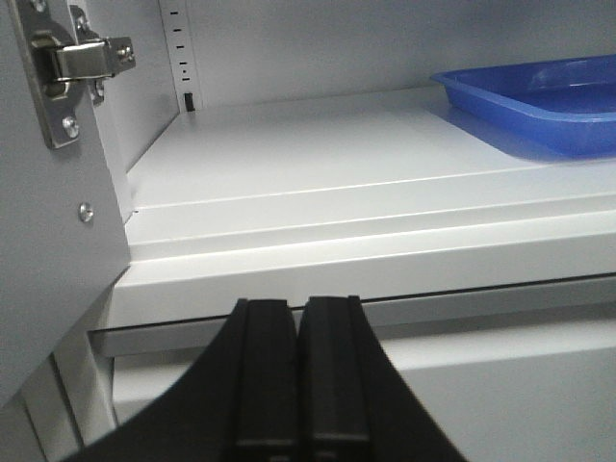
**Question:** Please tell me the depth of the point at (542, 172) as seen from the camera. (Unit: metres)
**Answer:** 0.299m.

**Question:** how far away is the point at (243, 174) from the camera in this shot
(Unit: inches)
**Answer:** 14.1in.

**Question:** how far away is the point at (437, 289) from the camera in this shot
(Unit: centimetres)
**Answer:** 23.9cm.

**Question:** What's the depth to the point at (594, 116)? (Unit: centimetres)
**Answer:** 29.1cm.

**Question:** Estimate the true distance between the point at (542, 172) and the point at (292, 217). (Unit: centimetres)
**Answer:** 16.1cm.

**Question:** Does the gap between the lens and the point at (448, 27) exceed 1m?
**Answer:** No.

